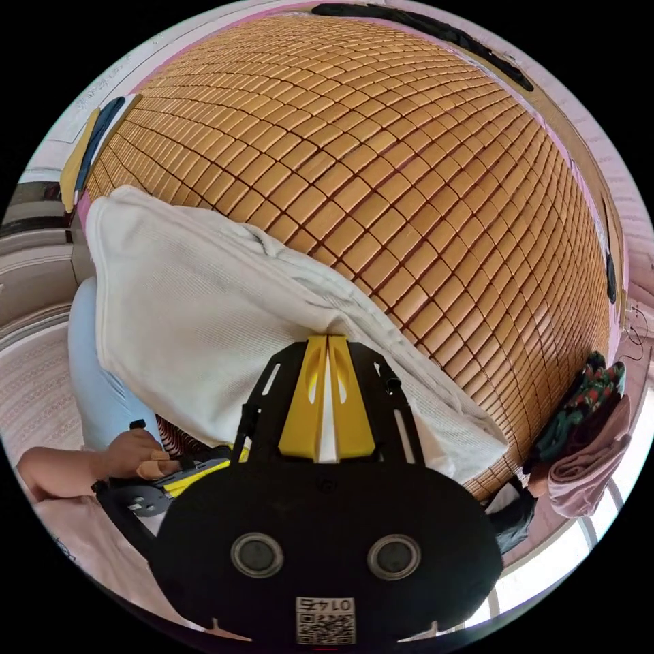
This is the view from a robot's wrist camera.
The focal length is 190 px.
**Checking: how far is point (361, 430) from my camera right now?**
roughly 6.5cm

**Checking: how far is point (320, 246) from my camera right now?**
roughly 17.7cm

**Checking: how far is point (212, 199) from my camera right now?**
roughly 16.3cm

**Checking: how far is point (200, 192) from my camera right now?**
roughly 16.0cm

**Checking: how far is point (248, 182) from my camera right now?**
roughly 15.9cm

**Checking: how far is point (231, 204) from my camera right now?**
roughly 16.5cm

